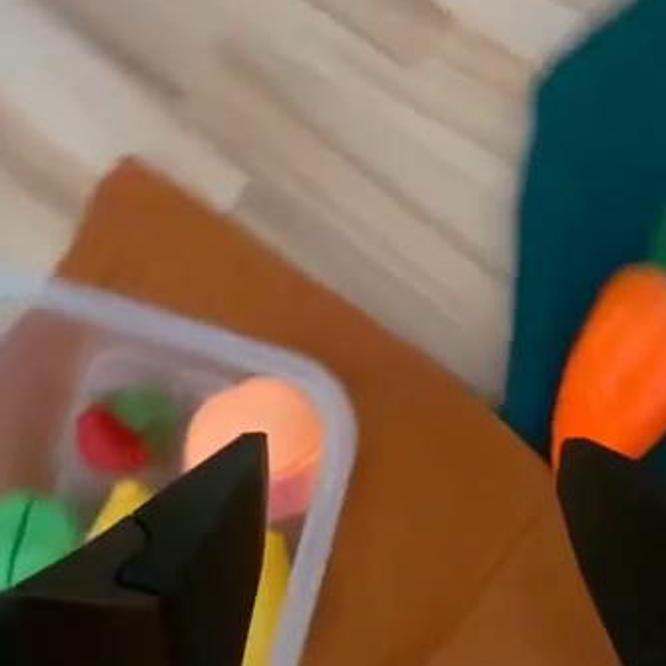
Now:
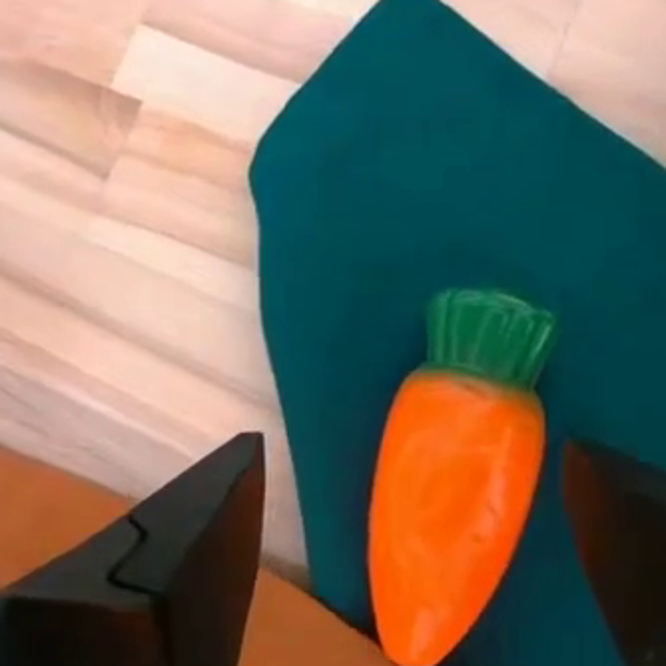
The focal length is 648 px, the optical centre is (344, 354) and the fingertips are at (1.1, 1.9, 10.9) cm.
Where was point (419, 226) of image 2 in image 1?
out of view
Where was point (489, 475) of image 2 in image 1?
out of view
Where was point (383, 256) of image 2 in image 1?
[629, 175]
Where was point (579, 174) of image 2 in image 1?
out of view
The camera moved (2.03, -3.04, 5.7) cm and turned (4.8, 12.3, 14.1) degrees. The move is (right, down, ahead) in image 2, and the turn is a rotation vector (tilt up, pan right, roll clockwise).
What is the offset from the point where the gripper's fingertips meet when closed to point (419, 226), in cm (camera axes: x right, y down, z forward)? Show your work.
Same point in image 1: out of view, so can't triangulate
Depth by eye ~ 17.7 cm
Right of the camera = (x - centre x) * depth / focal length = (419 - 344) * 17.7 / 648 = 2.0 cm
Down from the camera = (y - centre y) * depth / focal length = (226 - 354) * 17.7 / 648 = -3.5 cm
Offset = (right, down, depth) - fingertips = (2.0, -3.5, 17.7) - (1.1, 1.9, 10.9) = (0.9, -5.4, 6.8) cm
Between the fingers? no
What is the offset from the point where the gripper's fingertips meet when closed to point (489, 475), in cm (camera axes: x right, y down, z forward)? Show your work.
Same point in image 1: out of view, so can't triangulate
Depth by eye ~ 14.6 cm
Right of the camera = (x - centre x) * depth / focal length = (489 - 344) * 14.6 / 648 = 3.3 cm
Down from the camera = (y - centre y) * depth / focal length = (475 - 354) * 14.6 / 648 = 2.7 cm
Offset = (right, down, depth) - fingertips = (3.3, 2.7, 14.6) - (1.1, 1.9, 10.9) = (2.2, 0.8, 3.7) cm
Between the fingers? no
